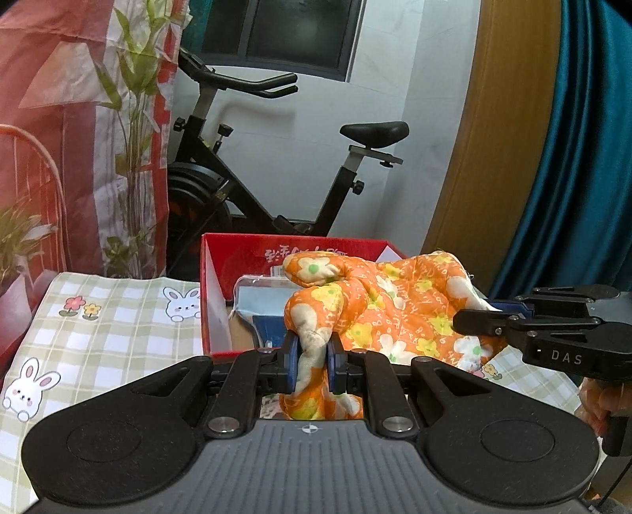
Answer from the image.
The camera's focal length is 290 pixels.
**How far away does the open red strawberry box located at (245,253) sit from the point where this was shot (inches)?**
16.9 in

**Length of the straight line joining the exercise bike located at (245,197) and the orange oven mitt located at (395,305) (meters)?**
0.959 m

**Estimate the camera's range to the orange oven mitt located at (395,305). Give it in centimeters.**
20.1 cm

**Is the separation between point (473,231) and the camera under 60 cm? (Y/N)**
N

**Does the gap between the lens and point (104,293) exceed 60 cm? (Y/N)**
N

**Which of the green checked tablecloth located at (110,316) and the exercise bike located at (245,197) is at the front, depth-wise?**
the green checked tablecloth

